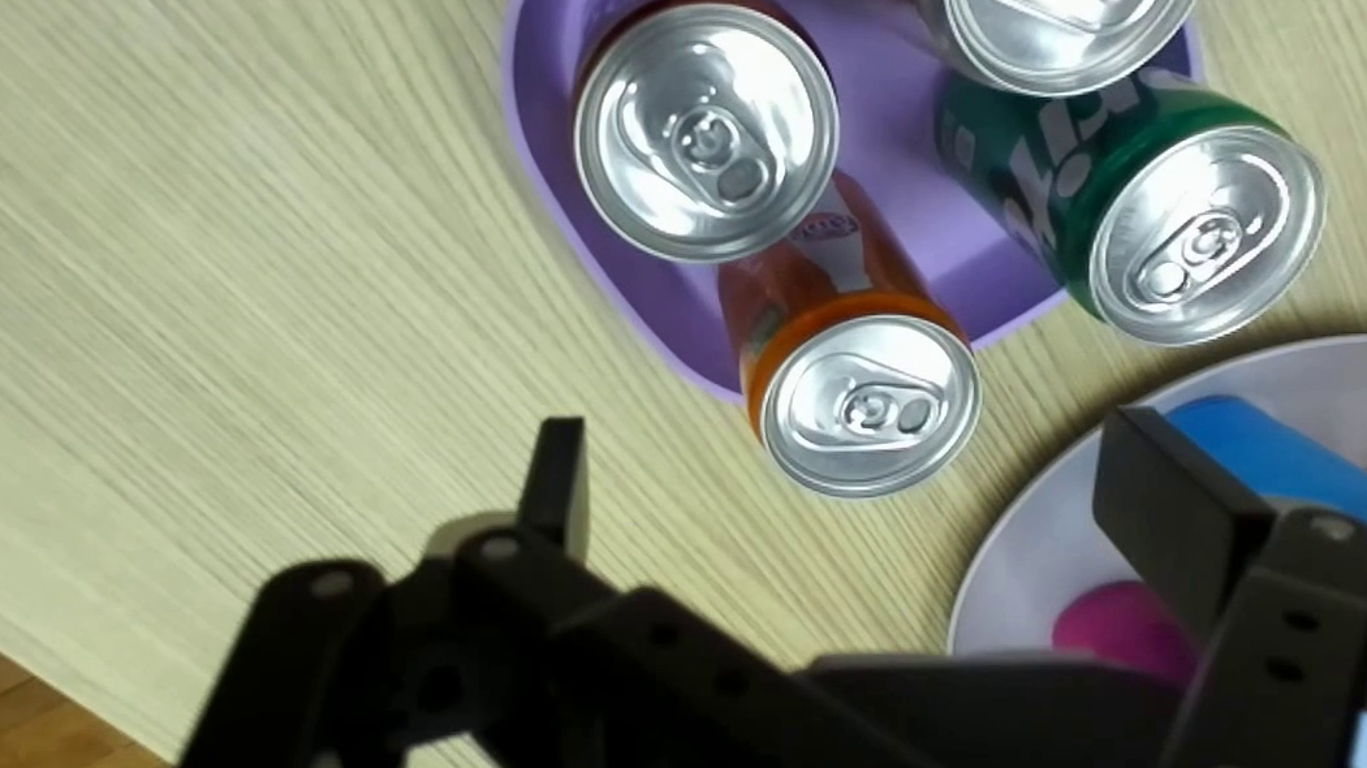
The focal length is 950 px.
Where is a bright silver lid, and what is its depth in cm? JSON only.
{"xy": [872, 393], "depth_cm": 22.7}
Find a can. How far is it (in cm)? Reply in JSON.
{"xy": [704, 90], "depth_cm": 18.5}
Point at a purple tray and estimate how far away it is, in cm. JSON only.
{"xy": [988, 283], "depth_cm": 32.3}
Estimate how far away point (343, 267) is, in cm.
31.6
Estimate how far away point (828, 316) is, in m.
0.220
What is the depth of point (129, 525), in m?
0.359
